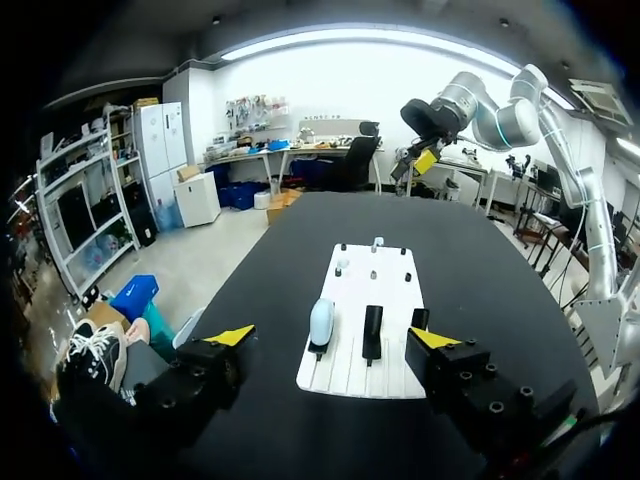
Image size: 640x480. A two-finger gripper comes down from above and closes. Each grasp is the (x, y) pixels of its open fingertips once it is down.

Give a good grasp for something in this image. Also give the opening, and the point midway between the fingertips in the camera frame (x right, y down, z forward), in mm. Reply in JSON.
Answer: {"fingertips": [[303, 327], [340, 333]], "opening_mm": 43, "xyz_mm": [-15, 91, 232]}

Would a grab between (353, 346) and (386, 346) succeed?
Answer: Yes

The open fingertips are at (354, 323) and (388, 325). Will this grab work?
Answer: Yes

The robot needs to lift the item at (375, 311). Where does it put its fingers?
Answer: [[354, 340], [387, 341]]

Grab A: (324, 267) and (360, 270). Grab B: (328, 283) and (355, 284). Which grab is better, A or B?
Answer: A

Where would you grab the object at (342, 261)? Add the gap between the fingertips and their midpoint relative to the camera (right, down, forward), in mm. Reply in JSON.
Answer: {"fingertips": [[329, 270], [354, 271]], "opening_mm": 43, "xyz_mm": [12, 33, 359]}

